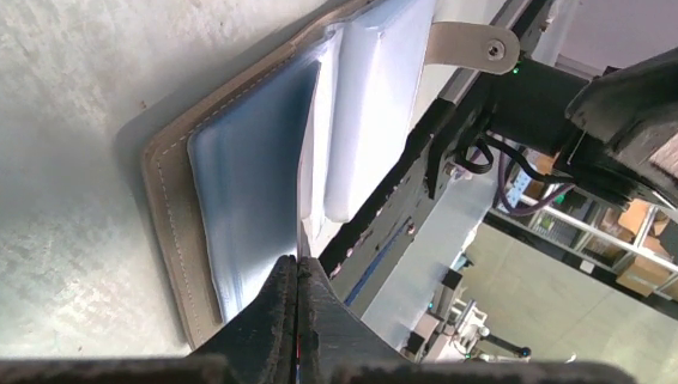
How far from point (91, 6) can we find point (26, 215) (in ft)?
0.144

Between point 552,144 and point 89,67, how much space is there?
353 mm

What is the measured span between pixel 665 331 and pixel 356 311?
441.4 centimetres

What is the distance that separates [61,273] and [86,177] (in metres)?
0.025

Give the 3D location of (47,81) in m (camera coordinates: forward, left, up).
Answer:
(0.092, 0.054, 0.020)

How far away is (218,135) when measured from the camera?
0.419ft

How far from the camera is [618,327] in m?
4.112

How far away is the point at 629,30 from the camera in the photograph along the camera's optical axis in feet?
2.199

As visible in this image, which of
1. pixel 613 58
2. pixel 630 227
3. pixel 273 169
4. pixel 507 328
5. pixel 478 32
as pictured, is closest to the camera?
pixel 273 169

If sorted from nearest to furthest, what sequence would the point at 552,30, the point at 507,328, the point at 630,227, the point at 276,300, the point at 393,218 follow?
the point at 276,300 < the point at 393,218 < the point at 552,30 < the point at 630,227 < the point at 507,328

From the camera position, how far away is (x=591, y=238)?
3.988 meters

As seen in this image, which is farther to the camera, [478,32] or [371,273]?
[371,273]

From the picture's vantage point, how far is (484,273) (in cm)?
462.0

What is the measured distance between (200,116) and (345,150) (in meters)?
0.083

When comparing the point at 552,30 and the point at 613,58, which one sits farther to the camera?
the point at 613,58

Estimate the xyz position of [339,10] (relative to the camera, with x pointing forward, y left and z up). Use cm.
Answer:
(16.7, 0.0, 5.9)

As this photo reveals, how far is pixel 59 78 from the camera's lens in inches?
3.68

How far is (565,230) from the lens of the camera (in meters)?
4.056

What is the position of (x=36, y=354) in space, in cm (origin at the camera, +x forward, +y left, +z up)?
(12.0, 7.5, -4.0)

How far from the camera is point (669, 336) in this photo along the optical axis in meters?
3.945

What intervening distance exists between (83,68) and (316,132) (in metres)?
0.096

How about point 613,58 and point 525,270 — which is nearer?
point 613,58

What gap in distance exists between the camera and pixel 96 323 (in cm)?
13.5
